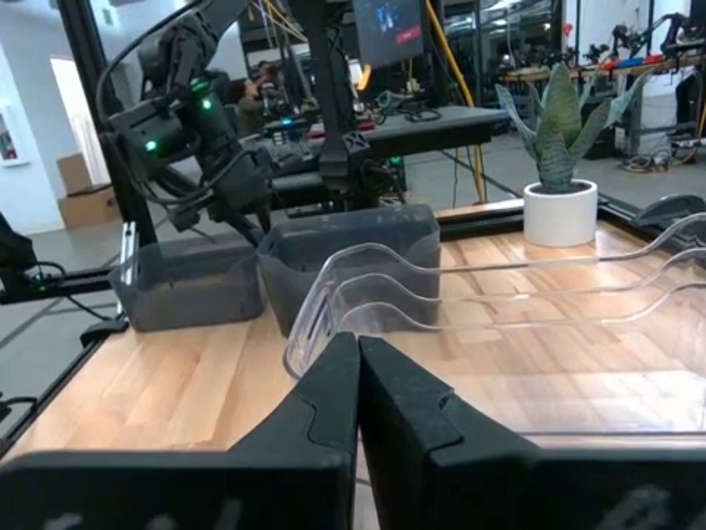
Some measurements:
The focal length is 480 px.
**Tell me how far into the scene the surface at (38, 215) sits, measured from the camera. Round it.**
4.75 m.

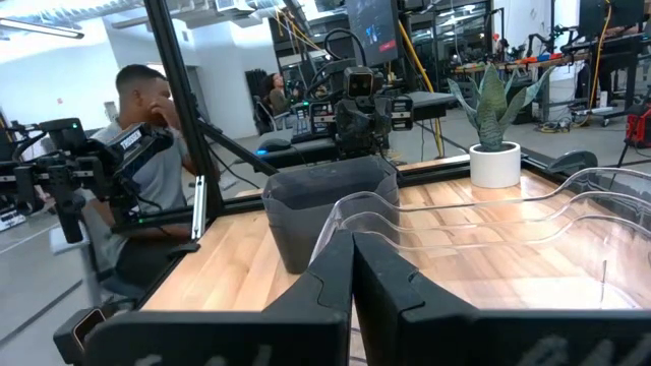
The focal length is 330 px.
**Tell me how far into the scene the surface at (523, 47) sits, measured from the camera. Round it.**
4.28 m.

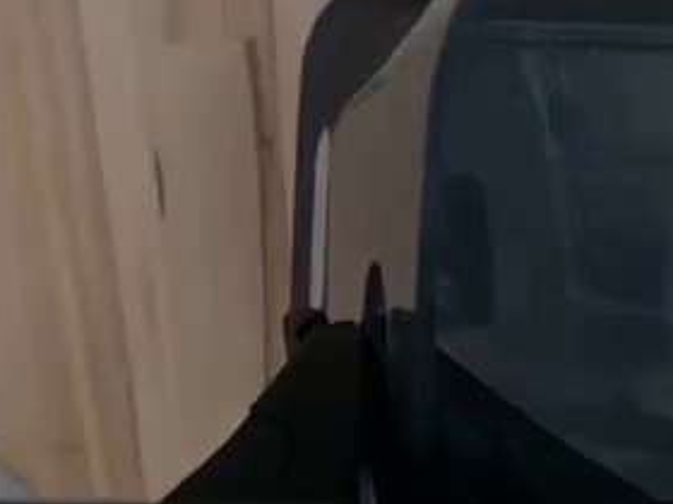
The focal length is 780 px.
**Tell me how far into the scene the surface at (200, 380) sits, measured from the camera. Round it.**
0.29 m.

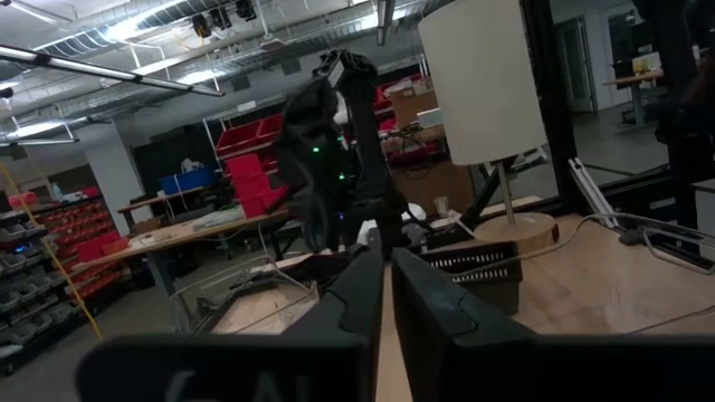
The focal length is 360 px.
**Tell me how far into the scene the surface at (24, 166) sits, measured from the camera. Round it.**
4.70 m.

